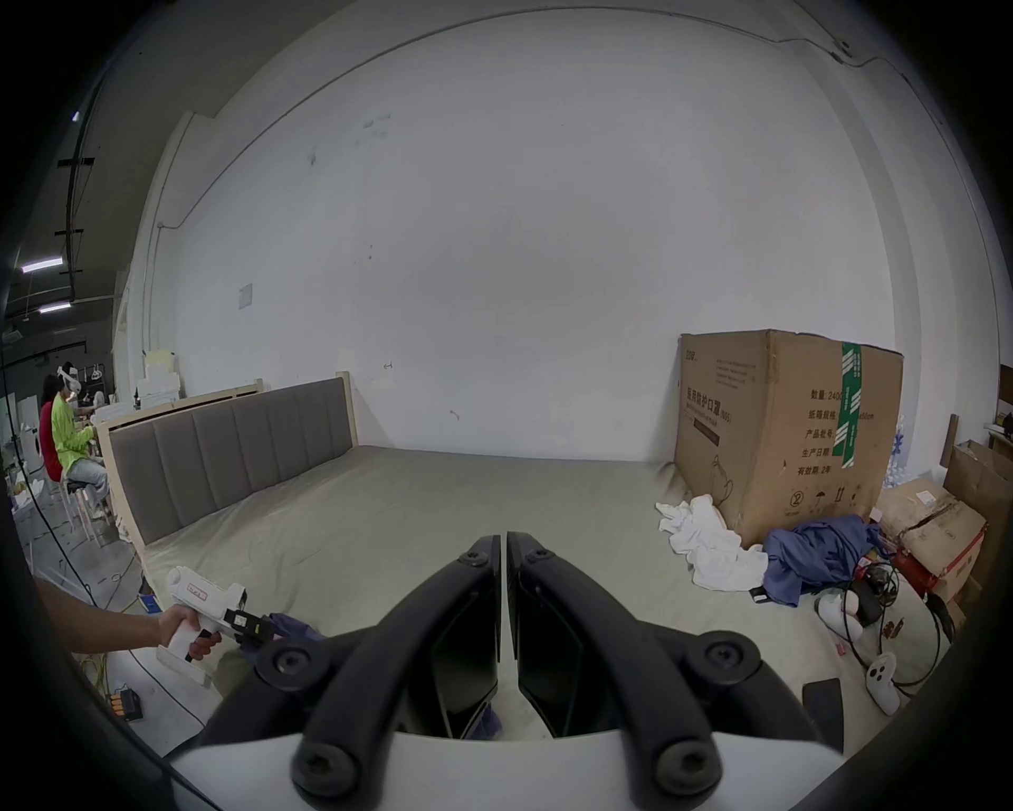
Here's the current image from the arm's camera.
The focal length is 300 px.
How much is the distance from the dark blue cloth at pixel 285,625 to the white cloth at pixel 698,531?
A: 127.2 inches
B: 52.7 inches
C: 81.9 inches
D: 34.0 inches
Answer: D
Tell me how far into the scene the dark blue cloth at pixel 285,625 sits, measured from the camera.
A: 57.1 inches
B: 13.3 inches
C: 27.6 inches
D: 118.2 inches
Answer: B
